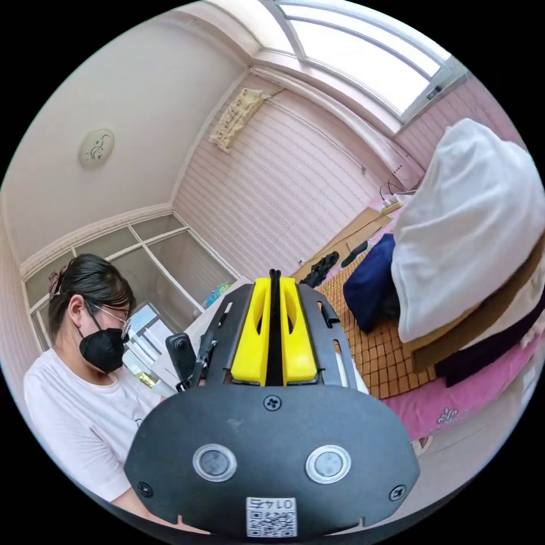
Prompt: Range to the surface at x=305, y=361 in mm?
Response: 61

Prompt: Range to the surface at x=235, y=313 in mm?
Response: 82

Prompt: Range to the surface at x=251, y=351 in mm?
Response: 66

